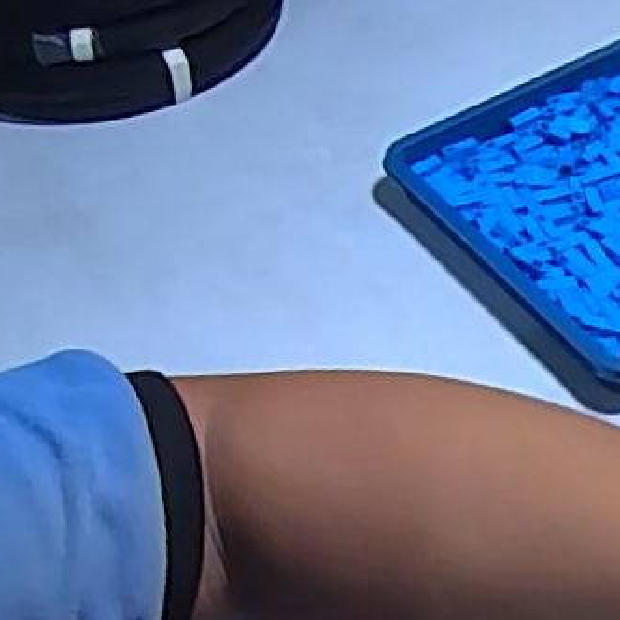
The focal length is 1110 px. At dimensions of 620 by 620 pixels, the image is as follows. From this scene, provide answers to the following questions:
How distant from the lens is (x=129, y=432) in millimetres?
326

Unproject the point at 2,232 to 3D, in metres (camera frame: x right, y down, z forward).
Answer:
(-0.207, -0.053, 0.764)

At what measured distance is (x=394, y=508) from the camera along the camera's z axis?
12.06 inches

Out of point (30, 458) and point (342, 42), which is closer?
point (30, 458)

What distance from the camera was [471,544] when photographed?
29.3 cm

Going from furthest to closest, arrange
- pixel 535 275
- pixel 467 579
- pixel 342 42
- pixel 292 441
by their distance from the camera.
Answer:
pixel 342 42 → pixel 535 275 → pixel 292 441 → pixel 467 579

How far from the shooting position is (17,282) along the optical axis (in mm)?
757

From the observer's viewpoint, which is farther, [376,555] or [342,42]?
[342,42]

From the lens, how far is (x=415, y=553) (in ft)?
0.99

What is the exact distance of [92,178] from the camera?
2.590ft

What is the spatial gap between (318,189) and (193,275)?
10.4 cm

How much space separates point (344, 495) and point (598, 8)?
725 millimetres

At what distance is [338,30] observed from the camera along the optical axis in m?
0.90

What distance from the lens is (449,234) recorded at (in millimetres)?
698

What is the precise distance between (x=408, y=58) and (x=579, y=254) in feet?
0.82

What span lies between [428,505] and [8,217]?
1.769 feet

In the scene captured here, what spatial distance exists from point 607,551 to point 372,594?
8.2 cm

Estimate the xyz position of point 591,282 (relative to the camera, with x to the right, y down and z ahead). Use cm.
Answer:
(16.9, -1.6, 66.2)

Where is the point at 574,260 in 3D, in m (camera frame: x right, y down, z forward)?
(0.161, -0.030, 0.673)

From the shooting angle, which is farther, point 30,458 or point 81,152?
point 81,152

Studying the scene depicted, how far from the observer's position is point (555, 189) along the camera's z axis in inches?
28.62

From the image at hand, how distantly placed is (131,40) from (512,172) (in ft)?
0.92

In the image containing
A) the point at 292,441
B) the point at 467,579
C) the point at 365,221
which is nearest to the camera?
the point at 467,579
